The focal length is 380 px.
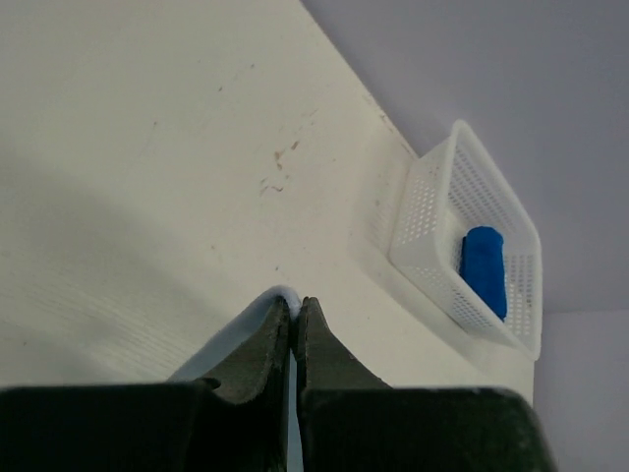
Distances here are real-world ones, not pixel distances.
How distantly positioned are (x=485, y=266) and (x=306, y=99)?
1.334 ft

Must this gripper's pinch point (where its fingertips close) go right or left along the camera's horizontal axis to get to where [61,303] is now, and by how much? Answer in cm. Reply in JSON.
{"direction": "left", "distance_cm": 17.8}

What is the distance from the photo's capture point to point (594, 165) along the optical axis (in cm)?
59.2

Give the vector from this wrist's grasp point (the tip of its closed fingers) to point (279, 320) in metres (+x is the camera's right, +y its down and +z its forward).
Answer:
(-0.004, 0.000, -0.033)

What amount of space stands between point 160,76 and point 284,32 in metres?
0.20

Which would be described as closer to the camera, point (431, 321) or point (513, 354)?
point (431, 321)

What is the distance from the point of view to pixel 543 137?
581 mm

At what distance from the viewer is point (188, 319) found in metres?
0.33

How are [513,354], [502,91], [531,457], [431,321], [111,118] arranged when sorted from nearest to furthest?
[531,457] < [111,118] < [502,91] < [431,321] < [513,354]

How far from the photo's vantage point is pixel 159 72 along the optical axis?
0.36 m

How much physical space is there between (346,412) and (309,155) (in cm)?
46.3

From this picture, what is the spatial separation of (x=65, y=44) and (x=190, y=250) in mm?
192

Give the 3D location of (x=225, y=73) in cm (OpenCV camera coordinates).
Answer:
(-10.3, -17.9, 41.2)

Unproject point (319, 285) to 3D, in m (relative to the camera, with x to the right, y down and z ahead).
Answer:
(-0.001, 0.055, 0.453)

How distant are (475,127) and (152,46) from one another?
47.3 cm

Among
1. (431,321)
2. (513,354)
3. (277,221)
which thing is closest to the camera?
(277,221)

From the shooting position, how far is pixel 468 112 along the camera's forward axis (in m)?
0.59

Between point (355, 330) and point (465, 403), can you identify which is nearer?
point (465, 403)

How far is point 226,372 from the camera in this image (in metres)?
0.08

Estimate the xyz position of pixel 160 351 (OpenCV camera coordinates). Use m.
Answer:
(-0.132, 0.092, 0.313)

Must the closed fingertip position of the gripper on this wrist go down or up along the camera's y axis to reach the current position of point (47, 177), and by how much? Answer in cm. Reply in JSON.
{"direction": "up", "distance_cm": 7.0}

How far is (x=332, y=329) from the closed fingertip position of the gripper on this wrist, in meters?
0.32

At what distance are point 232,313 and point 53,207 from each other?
0.17m

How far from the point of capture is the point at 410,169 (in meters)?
0.64

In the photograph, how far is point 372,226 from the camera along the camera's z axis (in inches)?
21.45

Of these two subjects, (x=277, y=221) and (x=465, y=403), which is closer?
(x=465, y=403)

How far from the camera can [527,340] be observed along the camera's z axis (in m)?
0.64
